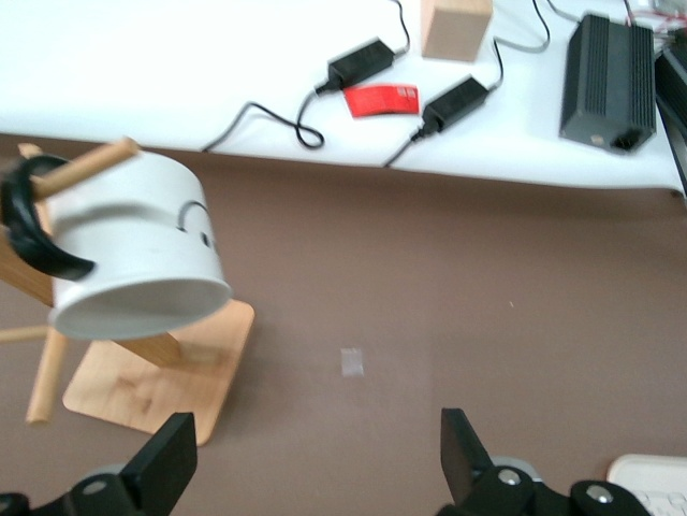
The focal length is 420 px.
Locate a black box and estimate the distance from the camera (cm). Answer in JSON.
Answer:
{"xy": [607, 75], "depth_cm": 64.3}

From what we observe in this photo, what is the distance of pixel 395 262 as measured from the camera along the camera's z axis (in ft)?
1.766

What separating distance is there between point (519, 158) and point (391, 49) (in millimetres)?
273

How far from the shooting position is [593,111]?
609 millimetres

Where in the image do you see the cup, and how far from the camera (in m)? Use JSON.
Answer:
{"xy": [135, 253], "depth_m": 0.211}

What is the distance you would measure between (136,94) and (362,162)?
365 mm

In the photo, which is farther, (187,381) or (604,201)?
(604,201)

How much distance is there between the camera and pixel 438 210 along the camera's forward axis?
0.577 meters

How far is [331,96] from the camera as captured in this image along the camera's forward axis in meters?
0.663

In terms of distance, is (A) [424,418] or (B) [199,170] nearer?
(A) [424,418]

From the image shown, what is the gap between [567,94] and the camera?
67.7 cm

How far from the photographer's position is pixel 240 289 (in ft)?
1.667

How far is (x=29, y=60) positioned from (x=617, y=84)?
915mm

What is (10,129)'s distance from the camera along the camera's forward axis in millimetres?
590

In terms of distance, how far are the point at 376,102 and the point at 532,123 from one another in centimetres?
25.9

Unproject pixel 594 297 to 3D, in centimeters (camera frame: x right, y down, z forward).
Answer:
(32.3, 4.5, 53.9)

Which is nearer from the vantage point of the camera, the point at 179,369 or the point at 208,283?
the point at 208,283

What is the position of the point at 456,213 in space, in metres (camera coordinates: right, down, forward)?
(0.152, -0.068, 0.577)

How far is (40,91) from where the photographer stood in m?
0.622
